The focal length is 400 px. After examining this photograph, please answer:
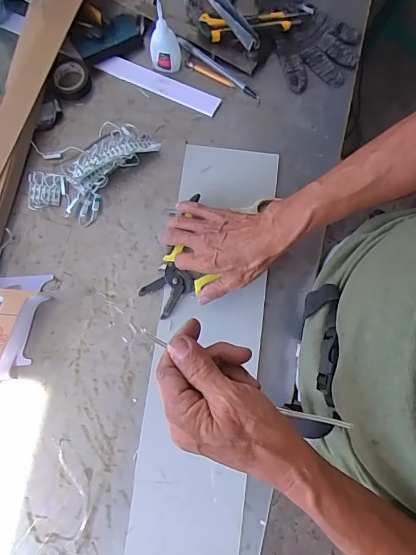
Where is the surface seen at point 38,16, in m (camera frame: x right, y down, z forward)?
(-0.249, -0.383, 0.589)

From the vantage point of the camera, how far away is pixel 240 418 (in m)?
0.27

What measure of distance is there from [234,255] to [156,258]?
14.6cm

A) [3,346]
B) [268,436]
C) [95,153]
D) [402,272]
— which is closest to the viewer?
[268,436]

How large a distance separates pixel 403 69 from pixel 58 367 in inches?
54.83

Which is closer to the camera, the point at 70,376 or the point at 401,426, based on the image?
the point at 401,426

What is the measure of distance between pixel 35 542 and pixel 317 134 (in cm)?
66.3

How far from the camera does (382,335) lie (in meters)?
0.31

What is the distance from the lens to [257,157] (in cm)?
59.1

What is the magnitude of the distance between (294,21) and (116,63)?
0.916 feet

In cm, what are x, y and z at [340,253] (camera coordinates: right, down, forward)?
(14.6, -2.7, 44.3)

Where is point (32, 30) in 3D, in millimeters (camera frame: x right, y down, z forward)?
(-257, -362, 590)

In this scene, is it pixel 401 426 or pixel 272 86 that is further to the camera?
pixel 272 86

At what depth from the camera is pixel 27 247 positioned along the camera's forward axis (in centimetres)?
57.1

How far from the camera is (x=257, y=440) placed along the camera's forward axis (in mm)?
272

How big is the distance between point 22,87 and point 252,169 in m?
0.36

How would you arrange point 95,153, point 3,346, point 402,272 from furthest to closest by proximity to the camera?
point 95,153, point 3,346, point 402,272

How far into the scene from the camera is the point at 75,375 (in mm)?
532

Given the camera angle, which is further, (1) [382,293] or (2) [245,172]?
(2) [245,172]

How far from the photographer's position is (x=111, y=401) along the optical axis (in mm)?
525

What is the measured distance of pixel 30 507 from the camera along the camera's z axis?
499mm

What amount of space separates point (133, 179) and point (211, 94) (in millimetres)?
178

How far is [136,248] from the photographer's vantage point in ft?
1.86
